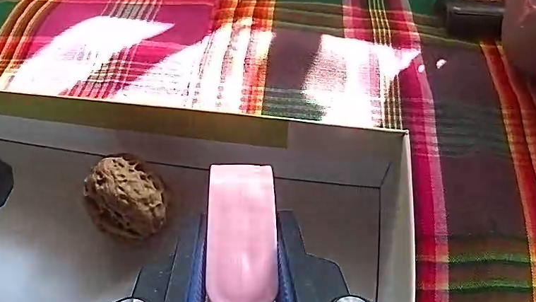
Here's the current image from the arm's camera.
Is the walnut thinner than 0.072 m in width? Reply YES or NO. YES.
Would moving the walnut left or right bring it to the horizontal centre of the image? Right.
